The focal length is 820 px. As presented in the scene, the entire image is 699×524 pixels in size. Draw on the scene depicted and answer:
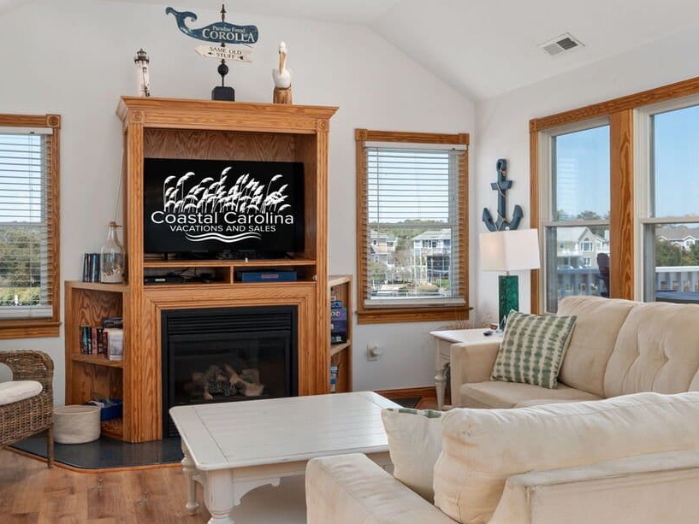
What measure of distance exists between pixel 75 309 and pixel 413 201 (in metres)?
2.57

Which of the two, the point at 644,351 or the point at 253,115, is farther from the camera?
the point at 253,115

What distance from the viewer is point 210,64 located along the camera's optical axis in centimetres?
563

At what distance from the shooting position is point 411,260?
6.28m

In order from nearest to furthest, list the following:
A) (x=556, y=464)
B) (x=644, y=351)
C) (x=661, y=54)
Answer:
(x=556, y=464), (x=644, y=351), (x=661, y=54)

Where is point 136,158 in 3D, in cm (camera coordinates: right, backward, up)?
(-129, -495, 63)

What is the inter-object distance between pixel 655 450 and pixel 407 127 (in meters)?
4.76

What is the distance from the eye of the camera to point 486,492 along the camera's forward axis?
5.25 feet

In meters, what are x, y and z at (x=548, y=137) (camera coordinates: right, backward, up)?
(1.37, -5.56, 0.86)

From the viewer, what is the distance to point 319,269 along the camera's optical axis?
5.32m

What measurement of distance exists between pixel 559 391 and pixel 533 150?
2095 millimetres

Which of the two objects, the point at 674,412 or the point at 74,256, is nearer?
the point at 674,412

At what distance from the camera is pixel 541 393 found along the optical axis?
4.01 meters

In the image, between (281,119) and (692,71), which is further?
(281,119)

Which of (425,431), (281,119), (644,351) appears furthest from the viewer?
(281,119)

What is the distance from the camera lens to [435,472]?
5.76 ft

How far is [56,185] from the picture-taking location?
5.34m

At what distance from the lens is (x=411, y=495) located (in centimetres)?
183

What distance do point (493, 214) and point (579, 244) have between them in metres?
0.90

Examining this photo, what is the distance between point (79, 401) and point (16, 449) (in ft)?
2.03

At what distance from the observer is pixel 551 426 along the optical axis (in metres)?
1.58

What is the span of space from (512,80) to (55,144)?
123 inches

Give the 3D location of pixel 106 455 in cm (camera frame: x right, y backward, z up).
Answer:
(-138, -471, -109)
